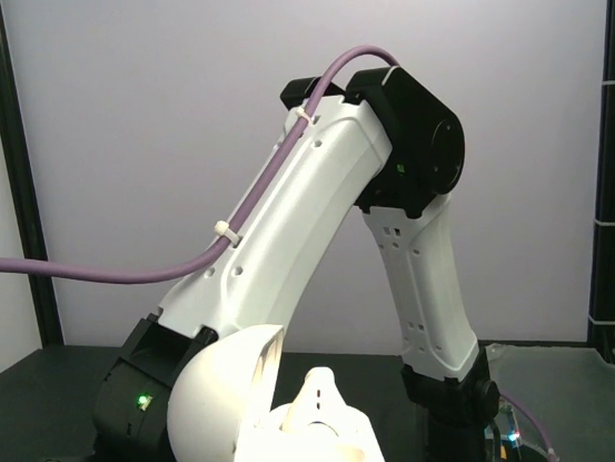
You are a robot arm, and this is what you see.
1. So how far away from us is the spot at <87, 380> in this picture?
Approximately 31.6 in.
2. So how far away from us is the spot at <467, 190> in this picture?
Approximately 30.6 in.
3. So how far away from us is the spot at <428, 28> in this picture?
Approximately 29.0 in.
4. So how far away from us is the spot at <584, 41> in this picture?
Approximately 27.4 in.
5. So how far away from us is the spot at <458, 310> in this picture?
Approximately 17.6 in.
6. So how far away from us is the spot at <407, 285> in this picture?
Approximately 16.9 in.
